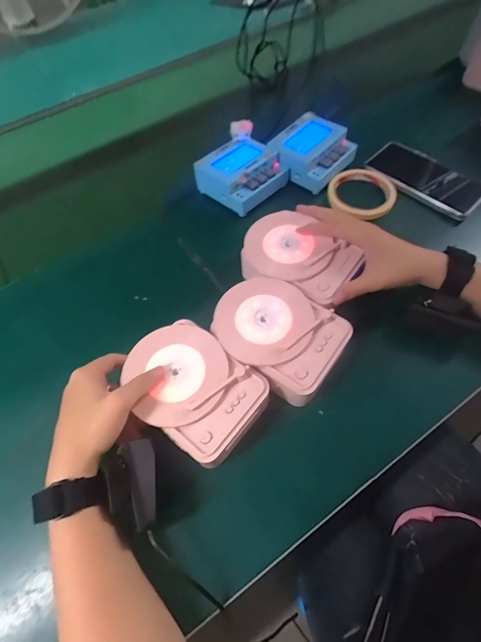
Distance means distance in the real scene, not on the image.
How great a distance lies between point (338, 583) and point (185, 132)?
0.923 m

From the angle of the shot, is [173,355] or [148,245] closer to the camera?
[173,355]

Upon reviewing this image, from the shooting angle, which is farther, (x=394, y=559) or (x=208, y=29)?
(x=208, y=29)

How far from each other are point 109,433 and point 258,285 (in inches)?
8.11

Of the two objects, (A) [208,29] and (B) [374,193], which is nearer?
(B) [374,193]

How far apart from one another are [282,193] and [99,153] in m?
0.562

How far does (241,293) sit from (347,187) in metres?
0.285

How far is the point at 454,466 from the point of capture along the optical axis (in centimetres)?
43.3

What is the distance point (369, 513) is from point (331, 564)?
8.0cm

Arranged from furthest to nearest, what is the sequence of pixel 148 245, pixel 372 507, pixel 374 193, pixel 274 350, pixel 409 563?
pixel 148 245 > pixel 374 193 > pixel 372 507 > pixel 409 563 > pixel 274 350

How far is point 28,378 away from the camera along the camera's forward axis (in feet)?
2.474

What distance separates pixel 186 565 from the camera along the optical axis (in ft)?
0.923

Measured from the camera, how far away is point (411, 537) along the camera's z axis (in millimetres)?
401

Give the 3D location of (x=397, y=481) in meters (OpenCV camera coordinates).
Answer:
(0.202, 0.206, 0.431)

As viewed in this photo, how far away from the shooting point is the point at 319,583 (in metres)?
0.420

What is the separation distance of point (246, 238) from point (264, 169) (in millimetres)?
145

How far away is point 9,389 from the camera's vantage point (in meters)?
0.693

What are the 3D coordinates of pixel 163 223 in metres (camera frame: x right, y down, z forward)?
(-0.236, -0.300, 1.027)

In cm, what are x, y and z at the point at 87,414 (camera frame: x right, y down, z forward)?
(-12.9, 7.9, 28.2)

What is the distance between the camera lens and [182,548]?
29.1 centimetres

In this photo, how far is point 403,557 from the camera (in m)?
0.387

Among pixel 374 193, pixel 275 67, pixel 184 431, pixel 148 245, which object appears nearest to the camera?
pixel 184 431

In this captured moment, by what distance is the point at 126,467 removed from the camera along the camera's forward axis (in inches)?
10.68
